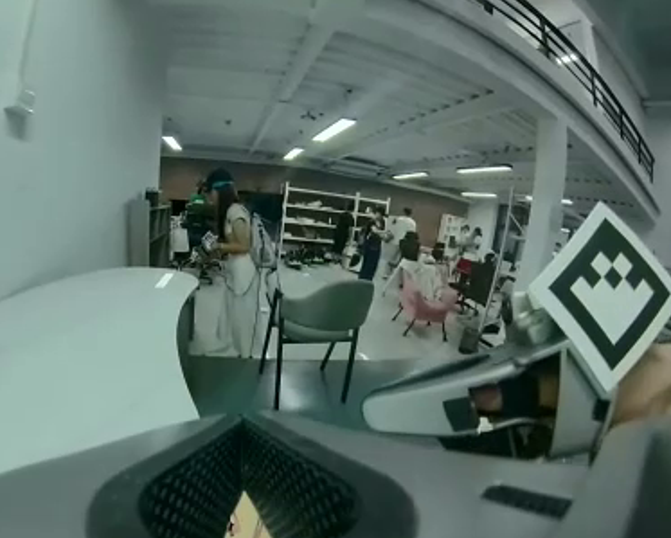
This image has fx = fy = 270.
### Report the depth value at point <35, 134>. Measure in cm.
44 centimetres

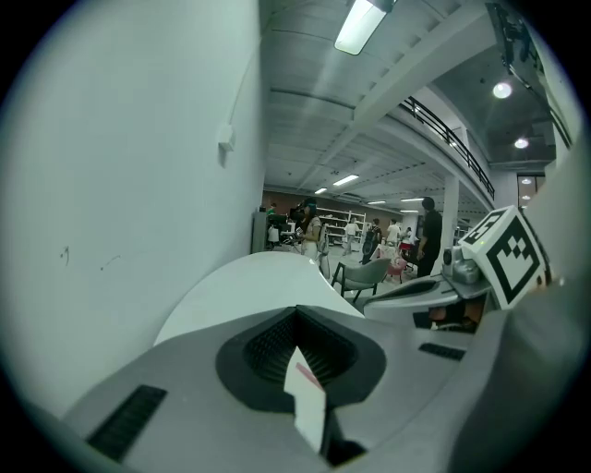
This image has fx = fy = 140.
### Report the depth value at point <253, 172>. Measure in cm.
127 centimetres

